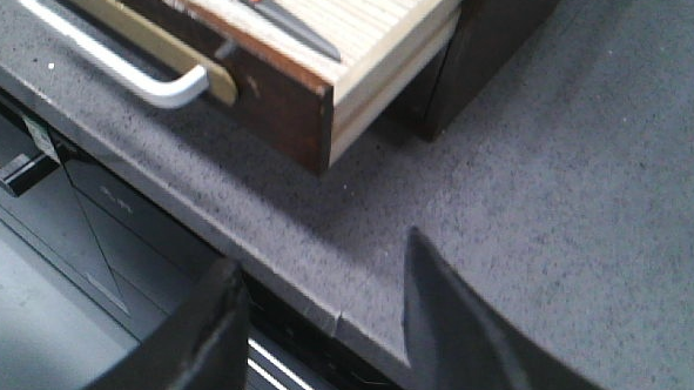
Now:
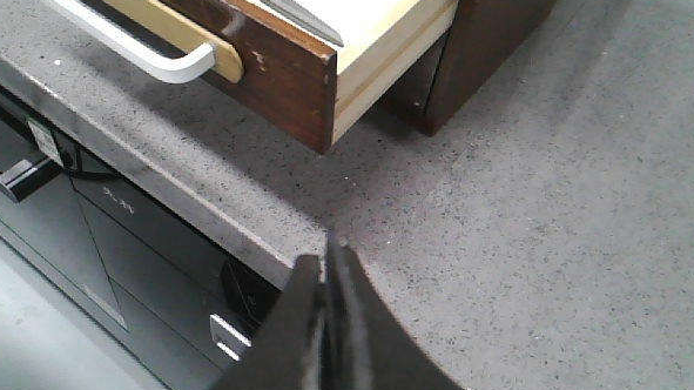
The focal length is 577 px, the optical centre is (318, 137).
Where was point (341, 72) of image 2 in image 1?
[337, 102]
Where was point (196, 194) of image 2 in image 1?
[193, 204]
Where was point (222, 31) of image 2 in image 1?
[215, 53]
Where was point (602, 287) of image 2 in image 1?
[601, 300]
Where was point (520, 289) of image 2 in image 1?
[518, 303]
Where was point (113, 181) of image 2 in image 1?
[110, 179]
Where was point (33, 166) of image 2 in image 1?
[30, 160]
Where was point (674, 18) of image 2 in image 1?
[681, 12]
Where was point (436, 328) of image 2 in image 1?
hidden
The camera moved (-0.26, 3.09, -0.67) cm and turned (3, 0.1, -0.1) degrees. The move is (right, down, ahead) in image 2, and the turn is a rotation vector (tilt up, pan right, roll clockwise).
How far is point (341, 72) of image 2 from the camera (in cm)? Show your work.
Same point in image 1: (337, 102)
Lens distortion: small
With the camera's turn undone = (337, 102) rotated by (-3, -0.1, 0.1) degrees = (336, 132)
Disparity in y = 132 - 72 = 60 px
Pixels from centre = 132 - 137 = -5 px
Depth = (focal length · move down - pixels from centre · move ahead) / disparity = (577 · 3.09 - (-5) · (-0.67)) / 60 = (1782.93 - 3.35) / 60 = 1779.58 / 60 = 29.7 cm
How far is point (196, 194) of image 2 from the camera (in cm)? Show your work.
Same point in image 1: (193, 204)
Lens distortion: small
With the camera's turn undone = (193, 204) rotated by (-3, -0.1, 0.1) degrees = (191, 235)
Disparity in y = 235 - 194 = 41 px
Pixels from centre = 235 - 137 = 98 px
Depth = (focal length · move down - pixels from centre · move ahead) / disparity = (577 · 3.09 - 98 · (-0.67)) / 41 = (1782.93 - (-65.66)) / 41 = 1848.59 / 41 = 45.1 cm
